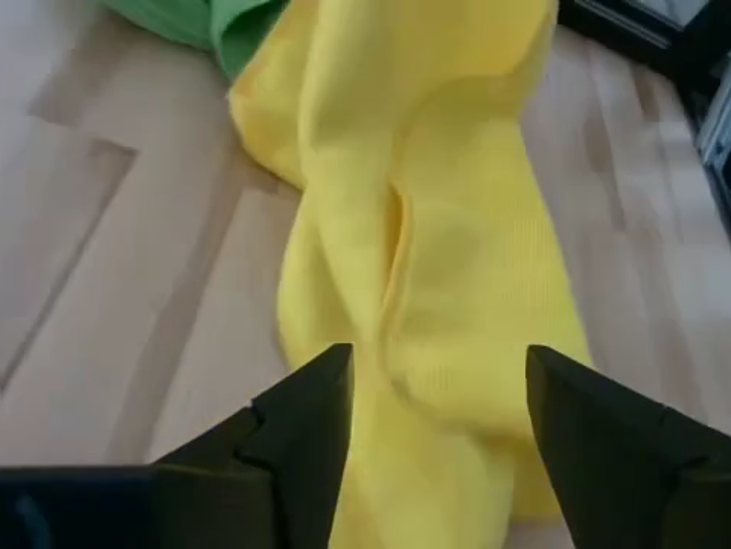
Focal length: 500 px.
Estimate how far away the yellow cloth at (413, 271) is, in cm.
19.9
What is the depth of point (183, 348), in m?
0.17
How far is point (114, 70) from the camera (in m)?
0.21
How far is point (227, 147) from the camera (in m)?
0.22
